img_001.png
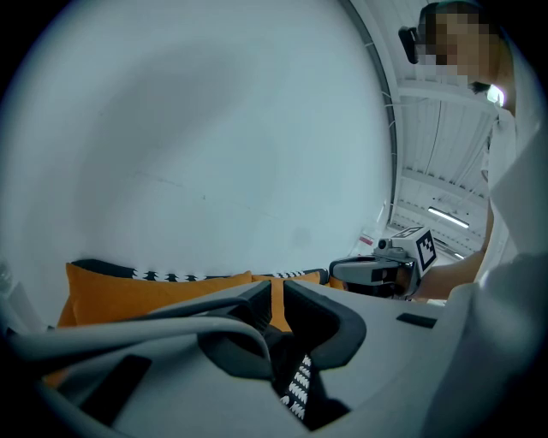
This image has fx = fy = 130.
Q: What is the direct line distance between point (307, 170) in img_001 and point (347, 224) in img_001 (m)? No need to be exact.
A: 0.82 meters
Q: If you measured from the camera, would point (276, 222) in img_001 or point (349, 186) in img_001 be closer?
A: Point (276, 222) in img_001
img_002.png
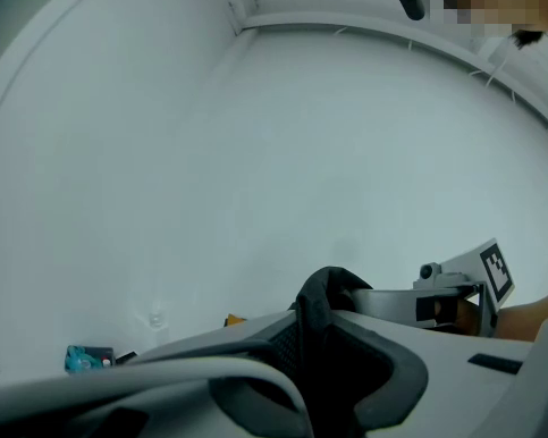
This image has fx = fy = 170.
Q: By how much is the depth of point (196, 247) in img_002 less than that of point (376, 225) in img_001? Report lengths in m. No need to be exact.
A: 0.60 meters
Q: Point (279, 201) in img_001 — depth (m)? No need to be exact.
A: 0.52 meters
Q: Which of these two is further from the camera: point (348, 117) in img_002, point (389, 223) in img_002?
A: Point (348, 117) in img_002
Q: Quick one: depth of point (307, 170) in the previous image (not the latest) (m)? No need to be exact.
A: 0.55 meters
